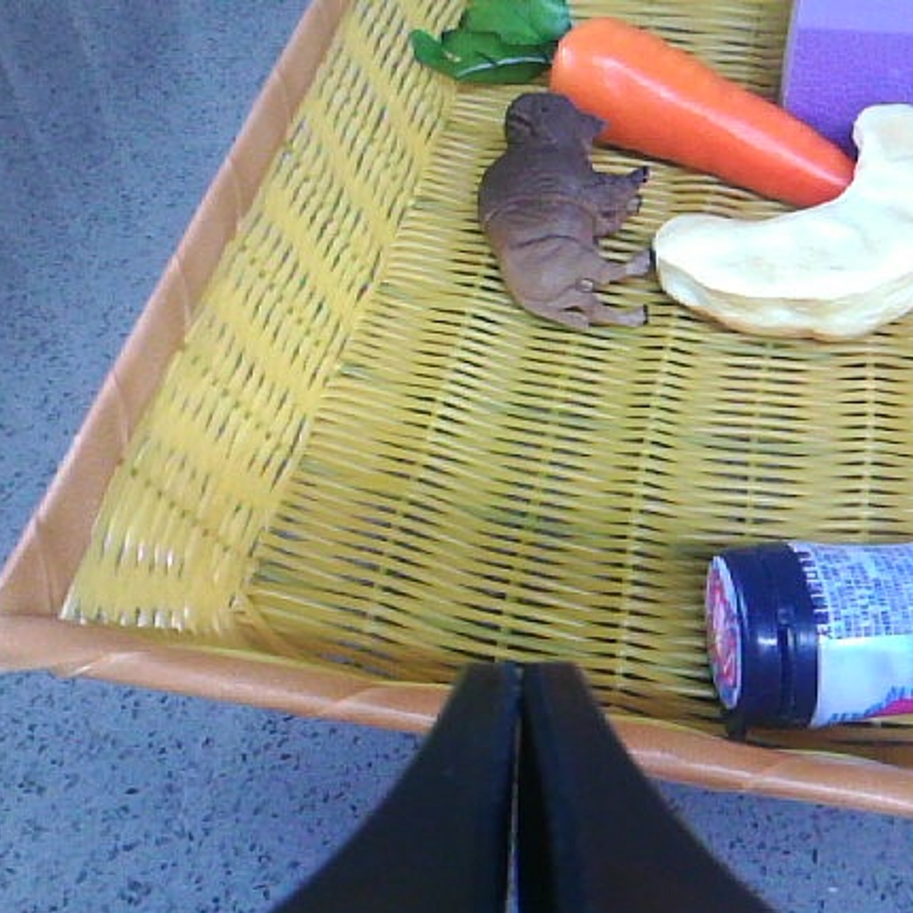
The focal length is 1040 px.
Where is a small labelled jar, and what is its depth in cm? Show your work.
Pixel: (829, 635)
Edge pixels: (878, 546), (891, 714)
Apparent size = sqrt((891 - 878)^2 + (714 - 546)^2) = 169 px
True size: about 4.2 cm
Distance from the camera = focal length * true size / apparent size = 1040 * 4.2 / 169 = 25.8 cm
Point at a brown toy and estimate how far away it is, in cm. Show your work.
Pixel: (546, 207)
Edge pixels: (478, 214), (637, 206)
Apparent size = sqrt((637 - 478)^2 + (214 - 206)^2) = 159 px
True size: about 5.8 cm
Distance from the camera = focal length * true size / apparent size = 1040 * 5.8 / 159 = 37.9 cm
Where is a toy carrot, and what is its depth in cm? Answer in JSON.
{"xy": [663, 105], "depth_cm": 38.9}
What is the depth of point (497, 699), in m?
0.10
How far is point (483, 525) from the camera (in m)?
0.32
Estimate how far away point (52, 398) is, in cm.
35.6
